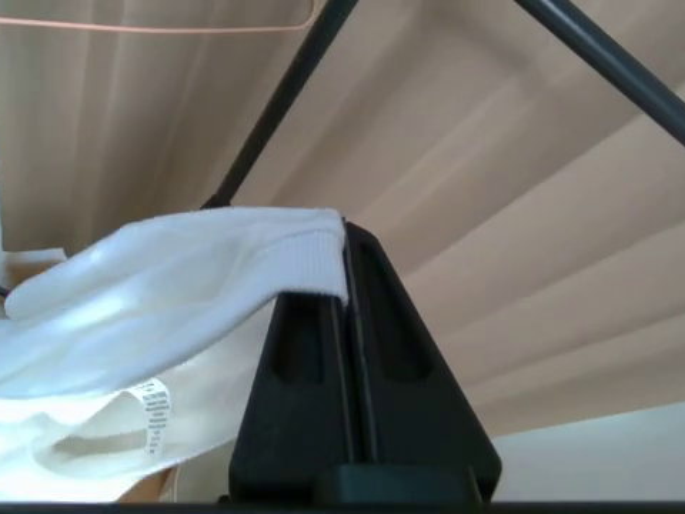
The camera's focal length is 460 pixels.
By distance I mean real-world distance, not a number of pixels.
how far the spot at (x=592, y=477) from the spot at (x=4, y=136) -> They're about 141.9 cm apart.
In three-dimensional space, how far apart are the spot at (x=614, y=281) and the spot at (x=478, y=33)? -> About 47.2 cm, straight-line.
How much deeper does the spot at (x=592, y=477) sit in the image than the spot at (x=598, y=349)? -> 16.0 cm.
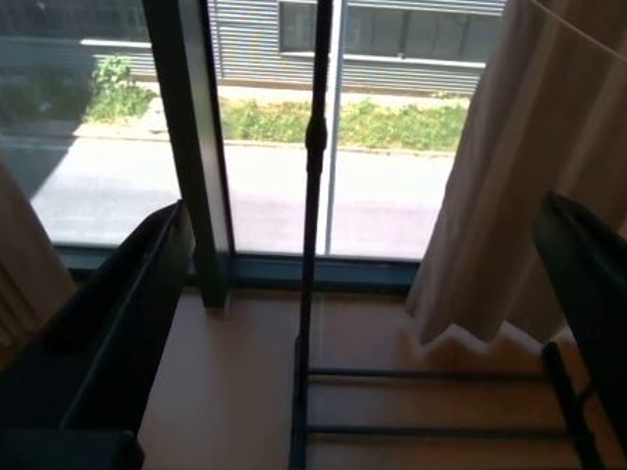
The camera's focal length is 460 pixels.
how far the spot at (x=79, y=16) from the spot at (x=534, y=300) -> They're about 137.5 cm apart.
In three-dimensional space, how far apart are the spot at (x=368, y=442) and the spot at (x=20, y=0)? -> About 132.2 cm, straight-line.
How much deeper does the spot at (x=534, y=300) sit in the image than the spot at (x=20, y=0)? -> 28.8 cm.
